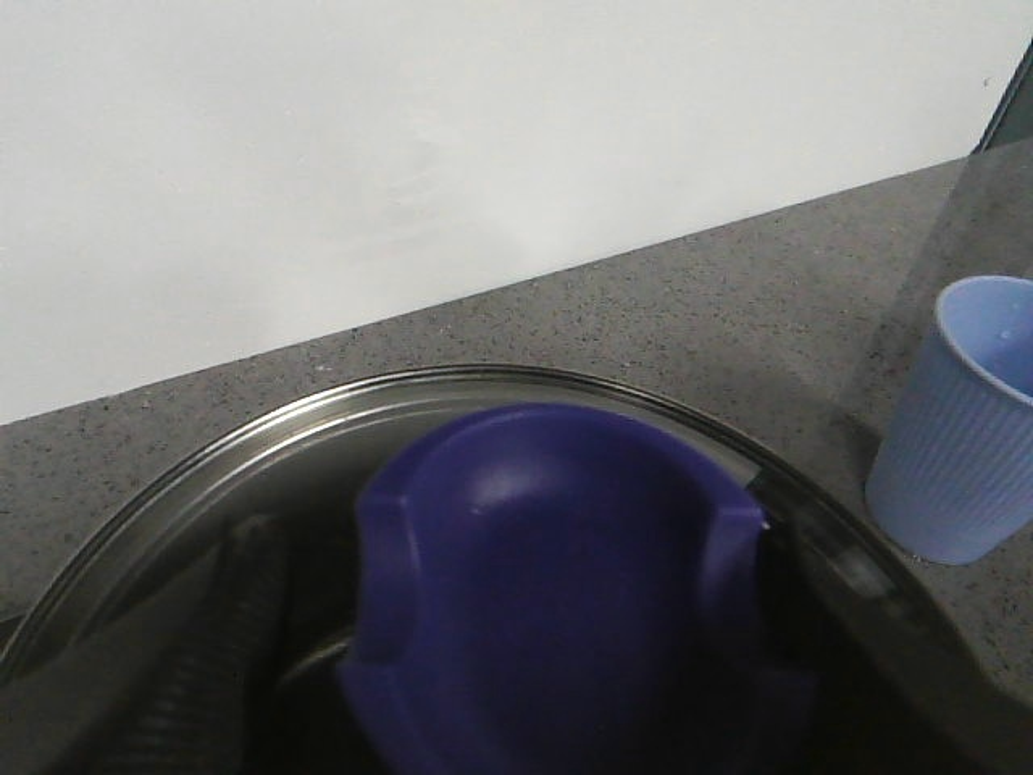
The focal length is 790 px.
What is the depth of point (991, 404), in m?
0.28
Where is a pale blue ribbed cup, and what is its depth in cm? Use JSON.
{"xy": [948, 491], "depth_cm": 31.5}
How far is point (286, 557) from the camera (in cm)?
10.9
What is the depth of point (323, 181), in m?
0.35
